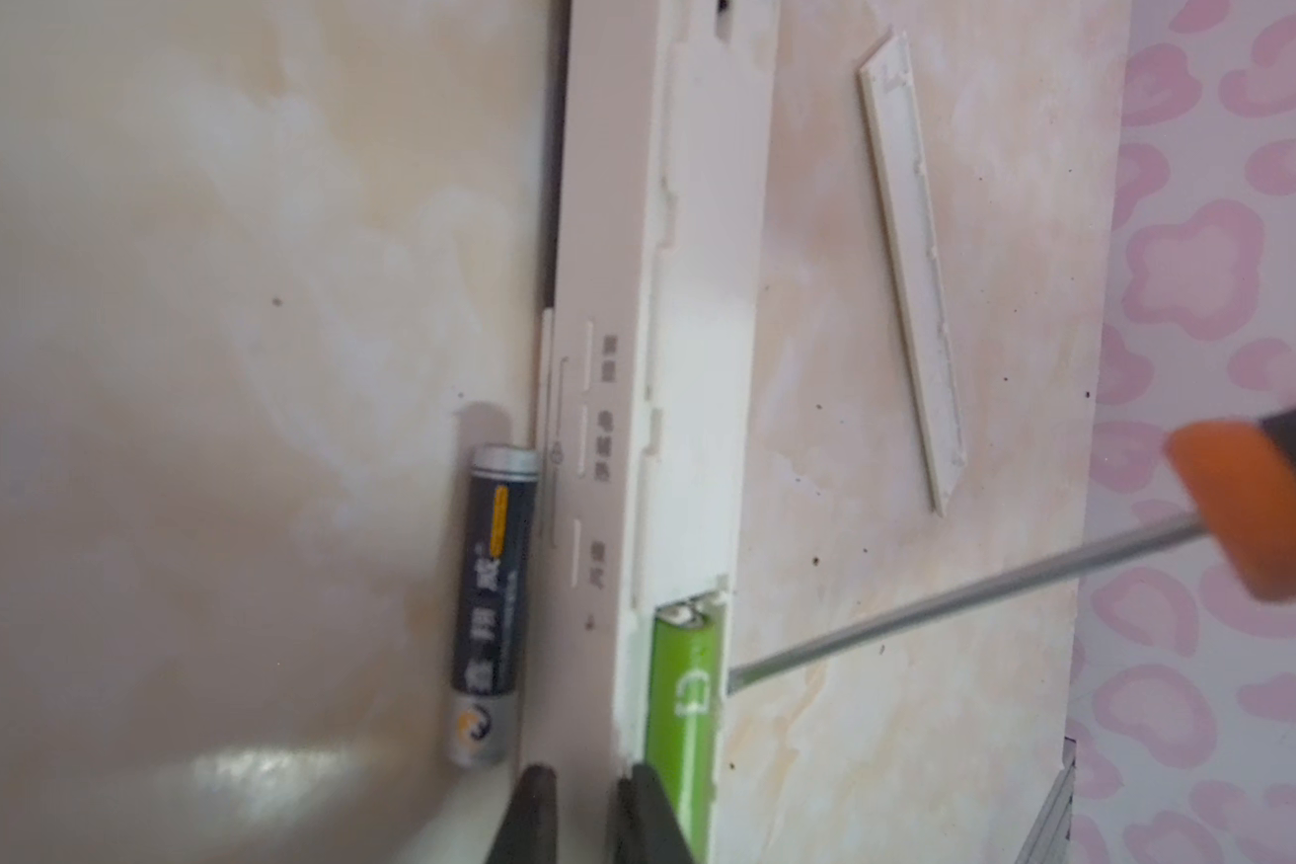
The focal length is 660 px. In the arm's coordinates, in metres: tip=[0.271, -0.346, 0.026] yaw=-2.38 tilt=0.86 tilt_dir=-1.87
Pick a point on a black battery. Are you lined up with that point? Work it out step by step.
Black battery: pixel (492, 615)
Spot straight below the gripper: (578, 809)
Offset right in the picture ≈ -0.006 m
Offset up in the picture ≈ 0.025 m
Picture right, in the arm's axes = (cos(yaw), sin(yaw)) = (cos(-2.38), sin(-2.38)) = (-0.724, -0.690)
Picture up, in the arm's axes = (-sin(yaw), cos(yaw)) = (0.690, -0.724)
Move = offset right × picture right + offset up × picture up = -0.006 × (-0.724, -0.690) + 0.025 × (0.690, -0.724) = (0.022, -0.014) m
New position = tip + move = (0.271, -0.346) + (0.022, -0.014) = (0.293, -0.360) m
Length of the move = √(0.022² + (-0.014)²) = 0.026 m
Lined up (within 0.02 m)? 0.026 ≥ 0.02, so no
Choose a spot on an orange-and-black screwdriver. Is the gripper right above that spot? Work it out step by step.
Orange-and-black screwdriver: pixel (1252, 511)
Spot straight below the gripper: (578, 809)
Offset right in the picture ≈ 0.032 m
Offset up in the picture ≈ 0.045 m
Picture right, in the arm's axes = (cos(yaw), sin(yaw)) = (cos(-2.38), sin(-2.38)) = (-0.724, -0.690)
Picture up, in the arm's axes = (-sin(yaw), cos(yaw)) = (0.690, -0.724)
Move = offset right × picture right + offset up × picture up = 0.032 × (-0.724, -0.690) + 0.045 × (0.690, -0.724) = (0.008, -0.055) m
New position = tip + move = (0.271, -0.346) + (0.008, -0.055) = (0.279, -0.401) m
Length of the move = √(0.008² + (-0.055)²) = 0.056 m
Lined up (within 0.02 m)? 0.056 ≥ 0.02, so no
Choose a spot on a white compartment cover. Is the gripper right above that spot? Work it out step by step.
White compartment cover: pixel (913, 265)
Spot straight below the gripper: (578, 809)
Offset right in the picture ≈ 0.160 m
Offset up in the picture ≈ 0.088 m
Picture right, in the arm's axes = (cos(yaw), sin(yaw)) = (cos(-2.38), sin(-2.38)) = (-0.724, -0.690)
Picture up, in the arm's axes = (-sin(yaw), cos(yaw)) = (0.690, -0.724)
Move = offset right × picture right + offset up × picture up = 0.160 × (-0.724, -0.690) + 0.088 × (0.690, -0.724) = (-0.055, -0.174) m
New position = tip + move = (0.271, -0.346) + (-0.055, -0.174) = (0.216, -0.520) m
Length of the move = √((-0.055)² + (-0.174)²) = 0.182 m
Lined up (within 0.02 m)? 0.182 ≥ 0.02, so no
